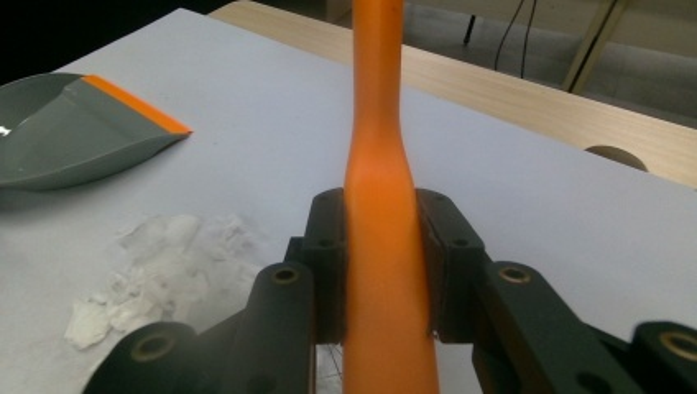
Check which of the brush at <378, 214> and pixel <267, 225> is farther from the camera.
Pixel <267, 225>.
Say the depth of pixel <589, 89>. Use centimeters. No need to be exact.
127 centimeters.
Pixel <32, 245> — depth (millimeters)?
253 millimeters.
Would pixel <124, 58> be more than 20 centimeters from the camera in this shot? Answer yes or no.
Yes.
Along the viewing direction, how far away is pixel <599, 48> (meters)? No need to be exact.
1.17 meters.
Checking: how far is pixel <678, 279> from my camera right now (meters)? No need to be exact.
0.21 meters.
